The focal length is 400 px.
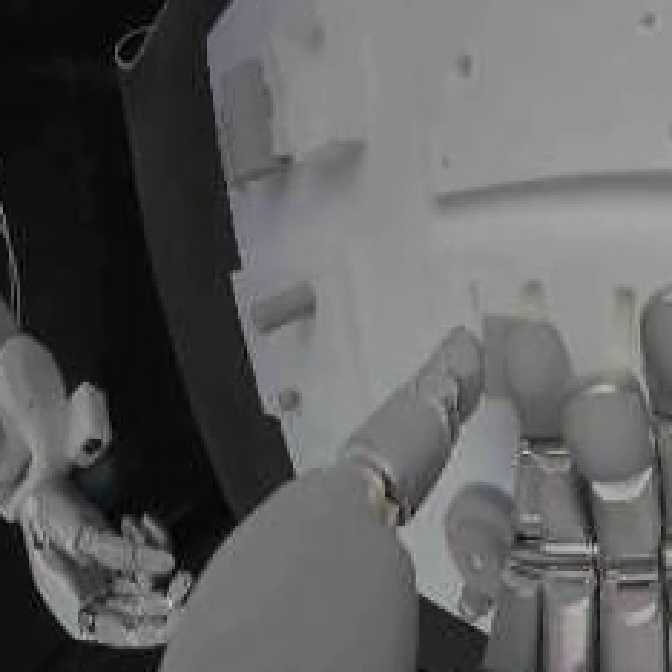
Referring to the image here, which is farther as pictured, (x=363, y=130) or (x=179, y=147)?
(x=179, y=147)

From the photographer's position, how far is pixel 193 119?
0.364 metres

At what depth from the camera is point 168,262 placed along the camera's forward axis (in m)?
0.521

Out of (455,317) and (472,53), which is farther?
(455,317)

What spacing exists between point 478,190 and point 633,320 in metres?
0.078

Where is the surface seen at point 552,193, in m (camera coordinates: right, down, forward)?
(0.078, -0.048, 0.134)

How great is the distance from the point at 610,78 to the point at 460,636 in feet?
0.998

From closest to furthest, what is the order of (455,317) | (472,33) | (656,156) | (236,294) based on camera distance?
(656,156)
(472,33)
(455,317)
(236,294)

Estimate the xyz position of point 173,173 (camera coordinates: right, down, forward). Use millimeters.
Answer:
(-182, -146, 428)

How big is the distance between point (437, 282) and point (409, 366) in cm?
4.9

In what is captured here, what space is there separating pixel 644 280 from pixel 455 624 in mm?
252

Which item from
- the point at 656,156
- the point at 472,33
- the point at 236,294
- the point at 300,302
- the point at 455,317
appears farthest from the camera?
the point at 236,294

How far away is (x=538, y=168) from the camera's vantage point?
0.424 feet

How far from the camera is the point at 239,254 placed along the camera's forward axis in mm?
348

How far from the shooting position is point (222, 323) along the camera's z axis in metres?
0.428

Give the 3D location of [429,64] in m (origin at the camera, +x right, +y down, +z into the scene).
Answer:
(0.032, -0.096, 0.159)

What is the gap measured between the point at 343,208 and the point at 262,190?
0.093 meters

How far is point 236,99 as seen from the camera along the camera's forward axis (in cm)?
23.7

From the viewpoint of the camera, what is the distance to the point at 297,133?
217 mm

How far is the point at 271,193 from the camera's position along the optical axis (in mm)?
287

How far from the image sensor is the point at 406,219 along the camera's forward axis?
194mm

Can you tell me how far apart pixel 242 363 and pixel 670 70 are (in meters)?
0.391

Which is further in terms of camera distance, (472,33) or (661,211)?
(472,33)
